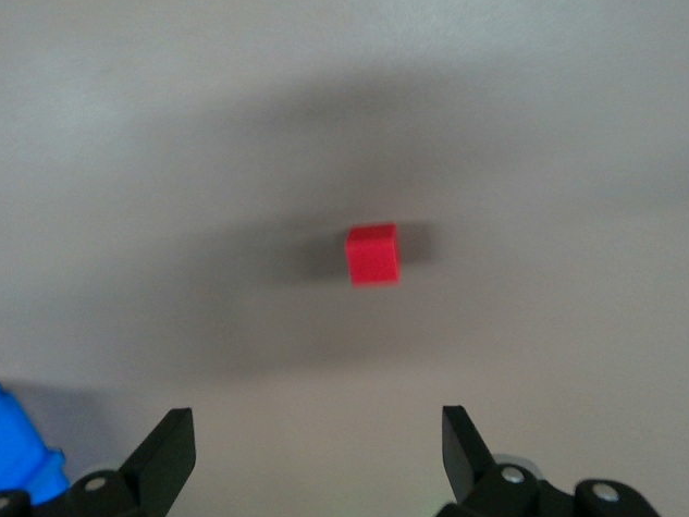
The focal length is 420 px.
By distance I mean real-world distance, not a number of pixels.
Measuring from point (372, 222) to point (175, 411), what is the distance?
0.720 ft

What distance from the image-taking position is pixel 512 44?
26.2 centimetres

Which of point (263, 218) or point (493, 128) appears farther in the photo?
point (263, 218)

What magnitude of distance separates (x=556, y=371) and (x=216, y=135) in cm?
34.4

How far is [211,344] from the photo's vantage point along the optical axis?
1.351 ft

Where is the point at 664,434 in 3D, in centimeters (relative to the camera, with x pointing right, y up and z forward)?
(28.9, -15.9, 37.5)

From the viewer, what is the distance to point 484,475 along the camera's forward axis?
0.354 ft

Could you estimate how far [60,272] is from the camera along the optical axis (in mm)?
402

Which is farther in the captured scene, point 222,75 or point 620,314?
point 620,314

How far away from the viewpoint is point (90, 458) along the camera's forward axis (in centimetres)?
52.8

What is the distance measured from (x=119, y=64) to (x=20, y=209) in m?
0.175

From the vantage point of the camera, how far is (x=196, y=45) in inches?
11.47

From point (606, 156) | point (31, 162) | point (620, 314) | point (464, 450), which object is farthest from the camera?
point (31, 162)

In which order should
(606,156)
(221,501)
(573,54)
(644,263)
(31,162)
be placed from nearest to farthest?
(573,54) < (606,156) < (644,263) < (31,162) < (221,501)

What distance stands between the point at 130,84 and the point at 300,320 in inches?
9.13

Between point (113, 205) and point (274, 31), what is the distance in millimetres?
201

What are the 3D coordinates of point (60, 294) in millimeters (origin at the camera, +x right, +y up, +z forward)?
(-281, -36, 414)

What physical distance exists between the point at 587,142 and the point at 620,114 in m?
0.024

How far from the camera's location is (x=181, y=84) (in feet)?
1.001

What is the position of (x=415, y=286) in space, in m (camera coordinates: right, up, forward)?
(0.059, -0.023, 0.349)

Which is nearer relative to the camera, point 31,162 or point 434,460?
point 31,162

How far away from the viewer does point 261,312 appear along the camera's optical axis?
15.17 inches

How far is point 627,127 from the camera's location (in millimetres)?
272
